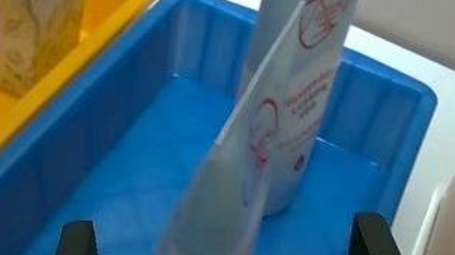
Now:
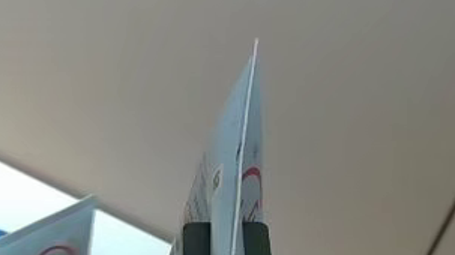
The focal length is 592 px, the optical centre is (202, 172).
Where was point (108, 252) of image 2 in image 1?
hidden
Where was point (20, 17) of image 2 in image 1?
out of view
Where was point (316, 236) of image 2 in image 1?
out of view
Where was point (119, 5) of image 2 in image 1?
out of view
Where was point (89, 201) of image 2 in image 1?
out of view
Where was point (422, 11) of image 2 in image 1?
out of view
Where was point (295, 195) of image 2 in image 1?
out of view
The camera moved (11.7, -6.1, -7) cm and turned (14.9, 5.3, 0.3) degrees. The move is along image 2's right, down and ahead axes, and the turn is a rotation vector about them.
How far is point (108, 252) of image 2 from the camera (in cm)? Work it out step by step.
In image 1: hidden, so can't triangulate
Estimated depth ≈ 57.2 cm
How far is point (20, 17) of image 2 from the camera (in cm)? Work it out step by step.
In image 1: out of view, so can't triangulate
Estimated depth ≈ 51.9 cm
